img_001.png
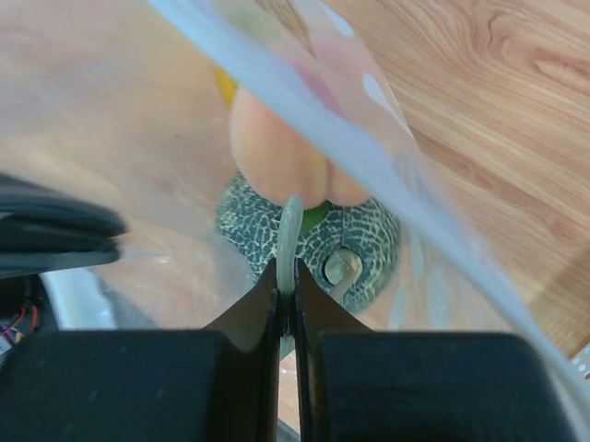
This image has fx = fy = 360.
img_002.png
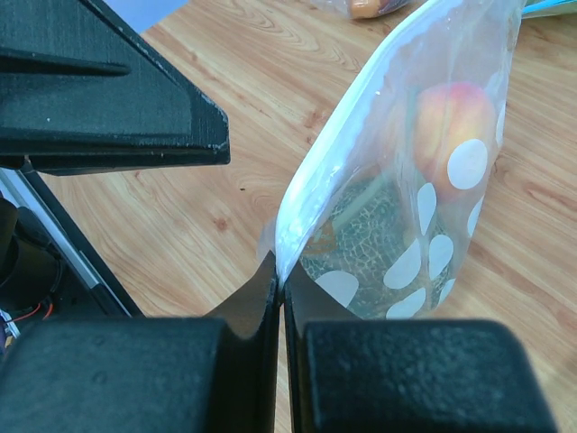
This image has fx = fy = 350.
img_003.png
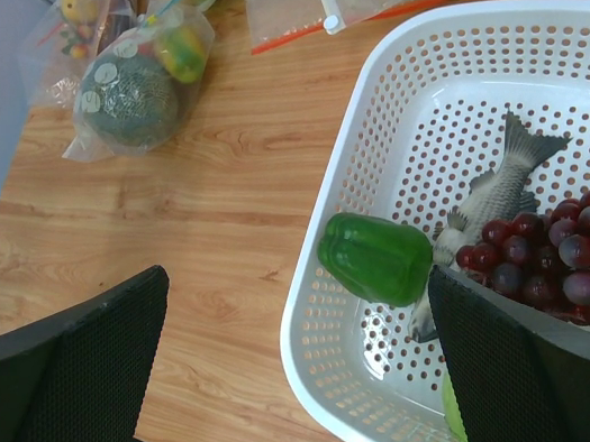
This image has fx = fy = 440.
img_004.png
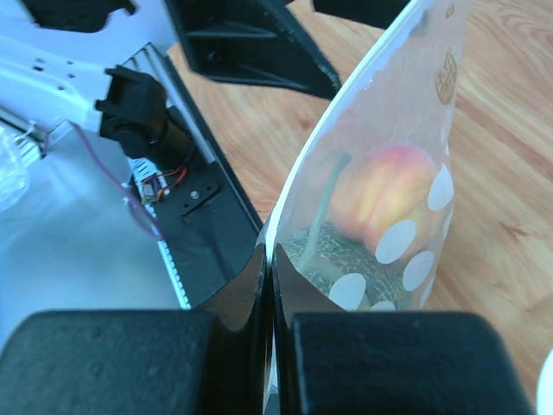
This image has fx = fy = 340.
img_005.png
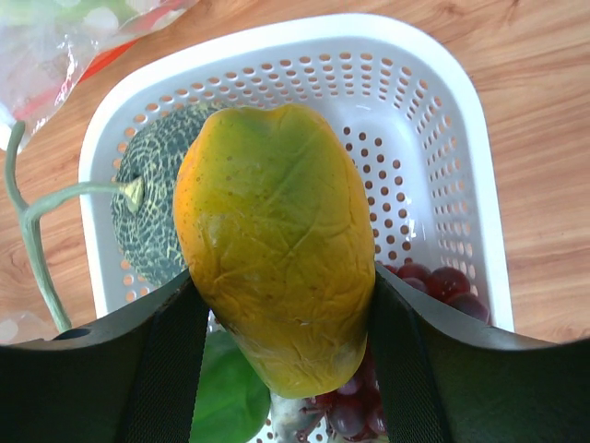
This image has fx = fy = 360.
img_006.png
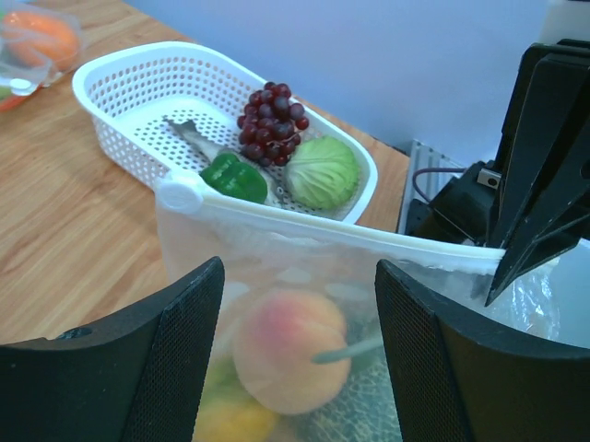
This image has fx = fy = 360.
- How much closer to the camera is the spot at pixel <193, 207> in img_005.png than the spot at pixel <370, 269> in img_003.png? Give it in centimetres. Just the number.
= 23.1
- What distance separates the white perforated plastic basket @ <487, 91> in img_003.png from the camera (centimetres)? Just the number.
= 40.6
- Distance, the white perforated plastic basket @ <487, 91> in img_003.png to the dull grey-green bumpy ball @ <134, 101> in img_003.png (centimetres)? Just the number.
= 38.9
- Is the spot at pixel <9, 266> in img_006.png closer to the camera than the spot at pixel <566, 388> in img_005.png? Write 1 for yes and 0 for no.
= 0
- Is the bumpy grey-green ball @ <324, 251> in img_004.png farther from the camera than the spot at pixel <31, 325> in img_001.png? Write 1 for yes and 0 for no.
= 0
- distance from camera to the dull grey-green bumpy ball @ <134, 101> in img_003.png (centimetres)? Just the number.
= 51.5
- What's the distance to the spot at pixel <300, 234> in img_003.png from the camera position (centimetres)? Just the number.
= 46.8
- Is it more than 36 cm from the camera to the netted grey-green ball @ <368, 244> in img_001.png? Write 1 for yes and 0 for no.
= 0
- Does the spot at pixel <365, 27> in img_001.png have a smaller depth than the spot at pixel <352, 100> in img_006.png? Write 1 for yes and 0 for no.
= 1
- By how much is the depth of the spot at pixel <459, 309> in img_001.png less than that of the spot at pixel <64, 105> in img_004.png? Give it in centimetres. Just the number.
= 8.4
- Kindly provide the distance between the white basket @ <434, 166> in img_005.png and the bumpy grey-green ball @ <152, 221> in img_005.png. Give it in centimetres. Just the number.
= 17.1
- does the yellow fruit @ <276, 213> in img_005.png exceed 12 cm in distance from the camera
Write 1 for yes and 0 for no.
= 0
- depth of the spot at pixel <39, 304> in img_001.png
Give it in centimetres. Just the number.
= 35.3
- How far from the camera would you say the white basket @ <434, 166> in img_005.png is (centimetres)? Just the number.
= 22.7
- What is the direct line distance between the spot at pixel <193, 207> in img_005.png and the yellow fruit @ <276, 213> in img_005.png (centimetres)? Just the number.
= 2.4
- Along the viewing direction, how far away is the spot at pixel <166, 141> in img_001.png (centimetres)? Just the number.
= 32.8
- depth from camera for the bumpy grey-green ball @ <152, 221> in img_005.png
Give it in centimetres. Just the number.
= 17.3
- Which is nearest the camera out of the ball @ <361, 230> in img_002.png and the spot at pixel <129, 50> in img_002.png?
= spot at pixel <129, 50> in img_002.png
